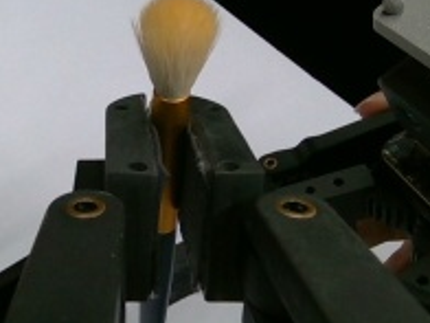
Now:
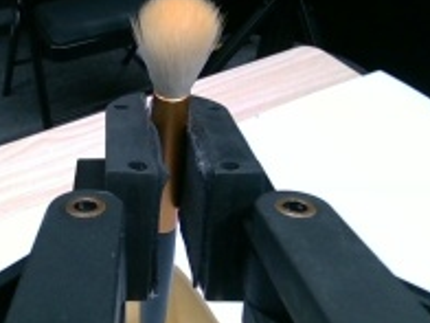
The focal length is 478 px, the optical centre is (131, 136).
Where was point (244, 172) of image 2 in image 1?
on the gripper
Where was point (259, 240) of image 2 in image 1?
on the gripper
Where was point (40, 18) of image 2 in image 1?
out of view
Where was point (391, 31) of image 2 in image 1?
out of view
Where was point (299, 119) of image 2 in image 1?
out of view
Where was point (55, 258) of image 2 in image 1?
on the gripper
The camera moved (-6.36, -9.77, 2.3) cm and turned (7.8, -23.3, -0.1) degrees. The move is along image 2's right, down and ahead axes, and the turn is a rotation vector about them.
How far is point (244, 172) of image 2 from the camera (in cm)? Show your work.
In image 1: it moves with the camera, so can't triangulate
Estimated depth ≈ 8.0 cm
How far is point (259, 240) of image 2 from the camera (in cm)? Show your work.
In image 1: it moves with the camera, so can't triangulate
Estimated depth ≈ 7.5 cm
